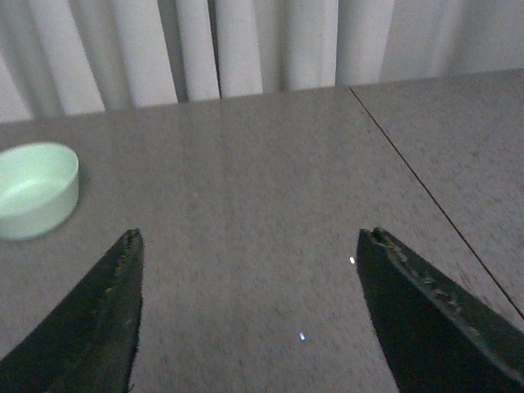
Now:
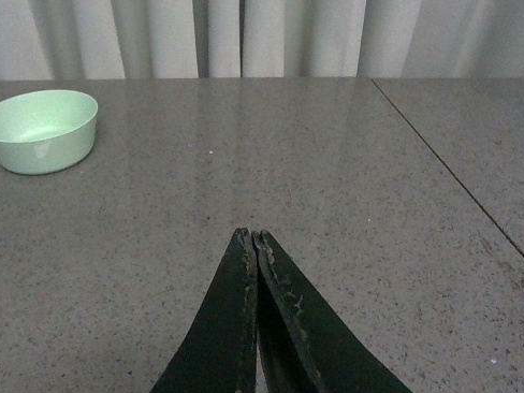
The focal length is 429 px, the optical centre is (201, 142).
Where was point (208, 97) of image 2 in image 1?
[189, 125]
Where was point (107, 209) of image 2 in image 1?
hidden
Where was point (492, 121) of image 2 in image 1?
[469, 128]
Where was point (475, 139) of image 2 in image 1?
[453, 151]
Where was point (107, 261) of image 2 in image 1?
hidden
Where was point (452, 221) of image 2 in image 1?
[432, 254]
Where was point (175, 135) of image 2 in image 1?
[159, 177]
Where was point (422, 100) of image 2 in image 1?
[400, 108]
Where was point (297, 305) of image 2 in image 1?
on the gripper
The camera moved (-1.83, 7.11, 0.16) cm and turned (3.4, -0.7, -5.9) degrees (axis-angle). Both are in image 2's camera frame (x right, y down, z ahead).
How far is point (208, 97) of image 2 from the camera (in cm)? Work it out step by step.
Match in image 1: (189, 125)
Lens distortion: small
With the camera's turn undone = (189, 125) rotated by (-3.4, 0.7, 5.9) degrees = (195, 150)
Shift in y = 150 − 97 = 53 px
Pixels from centre = 150 − 142 = 8 px
Depth = (focal length × move down − pixels from centre × move ahead) ÷ shift = (429 × 7.11 − 8 × 0.16) ÷ 53 = (3050.19 − 1.28) ÷ 53 = 3048.91 ÷ 53 = 57.5 cm
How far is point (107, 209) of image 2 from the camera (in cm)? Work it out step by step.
Match in image 1: hidden, so can't triangulate
Depth ≈ 37.3 cm
